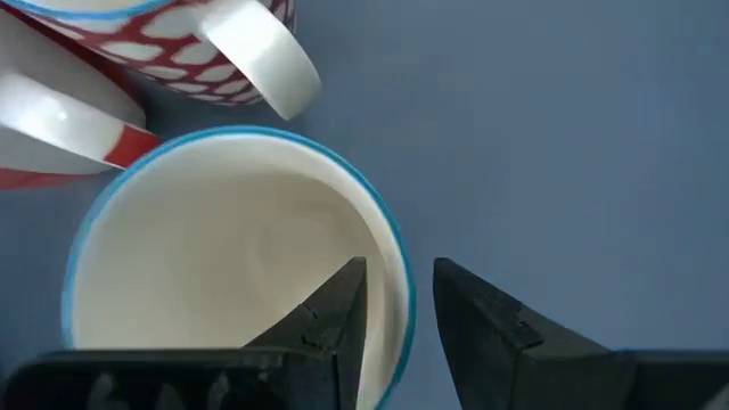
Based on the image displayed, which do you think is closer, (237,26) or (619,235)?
(237,26)

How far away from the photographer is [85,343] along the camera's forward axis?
9.4 centimetres

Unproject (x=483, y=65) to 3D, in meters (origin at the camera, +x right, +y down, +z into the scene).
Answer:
(0.062, -0.077, 0.196)

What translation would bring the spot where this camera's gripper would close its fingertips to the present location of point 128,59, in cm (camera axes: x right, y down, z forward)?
(-8.5, -6.5, 0.4)

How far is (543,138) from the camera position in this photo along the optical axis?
0.638 feet

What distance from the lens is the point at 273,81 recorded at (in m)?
0.107

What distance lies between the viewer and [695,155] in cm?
19.3

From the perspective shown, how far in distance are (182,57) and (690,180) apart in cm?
24.3

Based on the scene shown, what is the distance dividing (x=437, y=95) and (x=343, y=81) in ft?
0.167

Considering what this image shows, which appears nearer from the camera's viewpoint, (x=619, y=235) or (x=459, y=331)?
(x=459, y=331)

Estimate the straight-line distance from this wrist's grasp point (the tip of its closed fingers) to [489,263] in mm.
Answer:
99

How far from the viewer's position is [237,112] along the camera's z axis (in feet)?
0.644

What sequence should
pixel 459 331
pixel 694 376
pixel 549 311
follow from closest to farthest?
pixel 694 376, pixel 459 331, pixel 549 311

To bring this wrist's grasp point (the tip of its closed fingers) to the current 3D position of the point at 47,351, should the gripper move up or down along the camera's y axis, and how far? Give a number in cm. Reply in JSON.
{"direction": "down", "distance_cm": 5.7}

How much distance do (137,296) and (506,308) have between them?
103 millimetres

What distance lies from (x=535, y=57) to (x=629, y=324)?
0.149 m

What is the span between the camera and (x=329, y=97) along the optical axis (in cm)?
19.7

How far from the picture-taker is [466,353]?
0.262 feet

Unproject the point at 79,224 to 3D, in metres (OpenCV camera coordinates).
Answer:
(-0.155, 0.009, 0.196)

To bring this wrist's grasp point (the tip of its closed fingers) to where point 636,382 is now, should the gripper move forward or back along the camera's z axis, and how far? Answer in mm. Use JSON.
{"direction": "back", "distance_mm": 73}

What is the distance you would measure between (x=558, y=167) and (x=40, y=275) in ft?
0.926

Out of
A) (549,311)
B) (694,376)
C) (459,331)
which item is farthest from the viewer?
(549,311)

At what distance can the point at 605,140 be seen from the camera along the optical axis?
0.194m

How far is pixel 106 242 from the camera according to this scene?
10.0 centimetres

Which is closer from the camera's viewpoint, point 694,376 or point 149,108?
point 694,376

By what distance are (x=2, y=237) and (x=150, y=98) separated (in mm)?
110

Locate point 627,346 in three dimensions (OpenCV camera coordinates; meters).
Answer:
(0.136, 0.072, 0.191)
